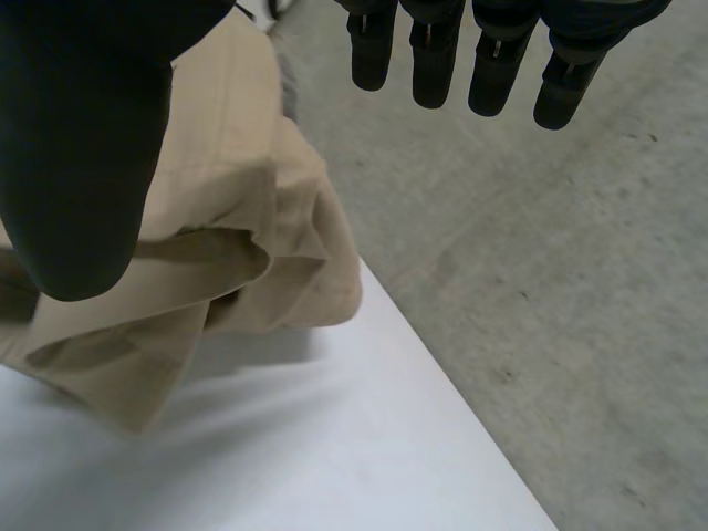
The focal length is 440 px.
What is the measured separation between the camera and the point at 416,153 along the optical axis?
2.369 ft

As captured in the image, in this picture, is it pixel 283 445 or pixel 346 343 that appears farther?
pixel 346 343

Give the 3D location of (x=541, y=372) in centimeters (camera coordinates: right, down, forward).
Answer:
(27.1, 15.6, 61.5)

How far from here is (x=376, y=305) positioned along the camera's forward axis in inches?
25.43

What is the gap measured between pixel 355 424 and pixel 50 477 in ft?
0.809

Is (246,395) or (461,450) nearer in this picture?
(246,395)

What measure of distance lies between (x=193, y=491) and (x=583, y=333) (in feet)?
1.777

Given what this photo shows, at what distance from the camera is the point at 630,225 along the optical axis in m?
0.577

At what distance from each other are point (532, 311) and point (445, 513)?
329 millimetres

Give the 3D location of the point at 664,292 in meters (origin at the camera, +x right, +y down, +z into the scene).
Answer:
(0.403, 0.039, 0.555)

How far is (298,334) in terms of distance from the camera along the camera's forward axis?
420mm

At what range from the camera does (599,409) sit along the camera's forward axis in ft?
1.902

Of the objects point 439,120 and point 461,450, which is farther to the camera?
point 439,120

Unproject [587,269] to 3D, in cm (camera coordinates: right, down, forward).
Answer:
(32.7, 1.0, 59.6)

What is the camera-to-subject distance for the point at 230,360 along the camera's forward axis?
12.88 inches

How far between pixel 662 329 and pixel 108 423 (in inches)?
24.37

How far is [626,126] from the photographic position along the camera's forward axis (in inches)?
23.03

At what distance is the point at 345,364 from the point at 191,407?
0.203 m

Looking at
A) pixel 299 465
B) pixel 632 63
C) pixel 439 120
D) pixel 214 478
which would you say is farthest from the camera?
pixel 439 120

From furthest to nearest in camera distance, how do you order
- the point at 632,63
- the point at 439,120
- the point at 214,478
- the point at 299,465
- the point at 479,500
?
the point at 439,120 > the point at 632,63 > the point at 479,500 > the point at 299,465 > the point at 214,478

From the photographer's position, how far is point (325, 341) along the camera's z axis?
453 millimetres

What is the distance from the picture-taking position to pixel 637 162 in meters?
0.576

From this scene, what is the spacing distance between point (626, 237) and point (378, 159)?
39.2cm
